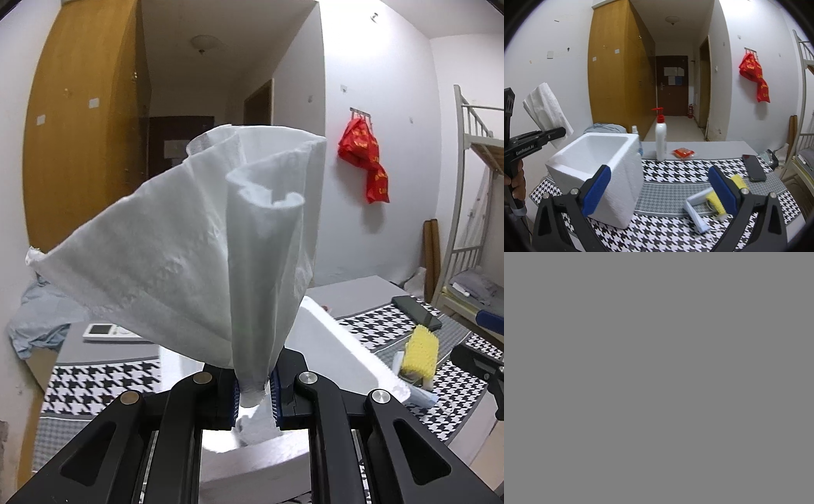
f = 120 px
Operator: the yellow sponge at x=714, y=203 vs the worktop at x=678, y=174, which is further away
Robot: The worktop
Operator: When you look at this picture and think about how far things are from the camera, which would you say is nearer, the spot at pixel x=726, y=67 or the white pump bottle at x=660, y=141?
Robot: The white pump bottle at x=660, y=141
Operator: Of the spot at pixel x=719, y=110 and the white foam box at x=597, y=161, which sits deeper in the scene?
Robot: The spot at pixel x=719, y=110
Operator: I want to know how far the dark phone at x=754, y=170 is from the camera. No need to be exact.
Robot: 32 cm
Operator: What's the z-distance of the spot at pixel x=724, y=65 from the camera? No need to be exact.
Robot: 118 cm
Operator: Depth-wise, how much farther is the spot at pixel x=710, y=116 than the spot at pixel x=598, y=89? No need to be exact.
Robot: 63 cm
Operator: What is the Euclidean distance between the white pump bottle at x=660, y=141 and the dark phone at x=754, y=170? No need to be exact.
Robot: 37 cm
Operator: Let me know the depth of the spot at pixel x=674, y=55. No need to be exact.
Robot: 323 cm
